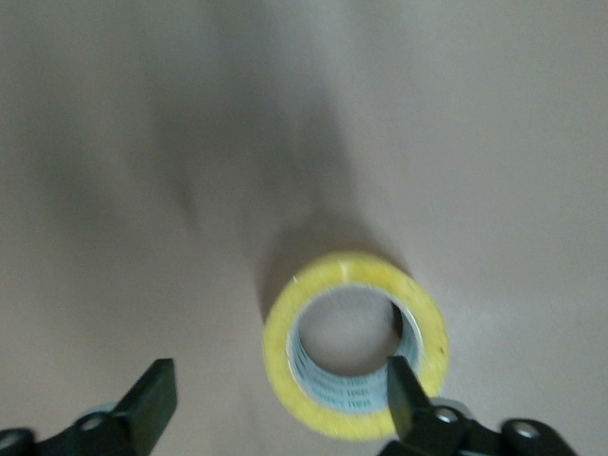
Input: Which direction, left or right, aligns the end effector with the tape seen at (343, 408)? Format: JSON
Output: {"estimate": "right"}
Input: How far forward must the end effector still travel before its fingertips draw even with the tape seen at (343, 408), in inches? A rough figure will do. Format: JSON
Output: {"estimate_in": 2}
